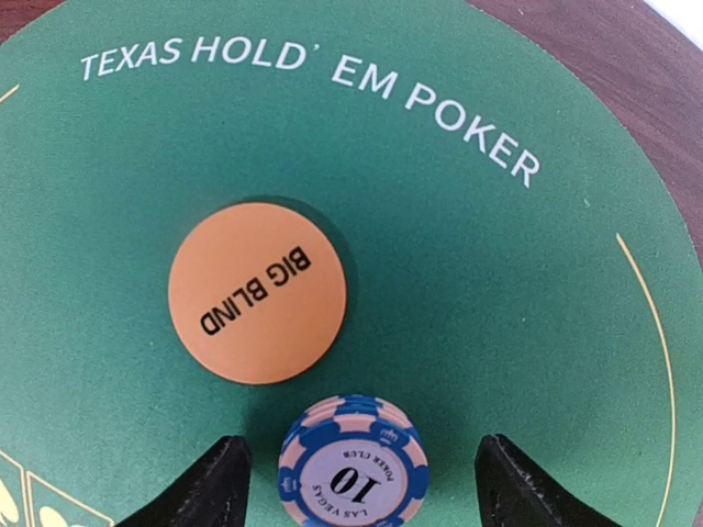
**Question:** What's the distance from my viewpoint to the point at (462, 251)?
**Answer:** around 10.4 cm

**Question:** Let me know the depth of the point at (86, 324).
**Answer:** around 9.4 cm

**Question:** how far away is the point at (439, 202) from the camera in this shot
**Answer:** around 10.4 cm

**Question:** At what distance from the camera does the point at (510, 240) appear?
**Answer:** around 10.5 cm

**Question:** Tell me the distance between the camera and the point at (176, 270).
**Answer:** around 9.5 cm

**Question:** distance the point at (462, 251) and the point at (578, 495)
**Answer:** around 10.4 cm

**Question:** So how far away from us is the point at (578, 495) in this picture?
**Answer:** around 10.2 cm

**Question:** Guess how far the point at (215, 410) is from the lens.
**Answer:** around 9.6 cm

